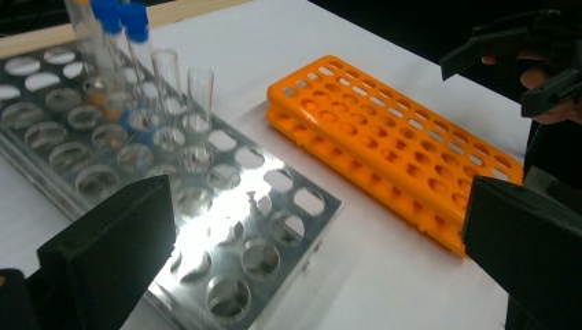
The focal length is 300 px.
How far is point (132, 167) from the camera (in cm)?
16.7
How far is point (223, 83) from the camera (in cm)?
36.0
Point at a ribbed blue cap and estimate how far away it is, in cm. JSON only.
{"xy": [132, 15], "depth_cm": 17.4}
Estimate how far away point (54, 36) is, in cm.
38.4
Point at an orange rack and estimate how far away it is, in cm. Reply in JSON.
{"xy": [405, 154], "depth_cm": 26.7}
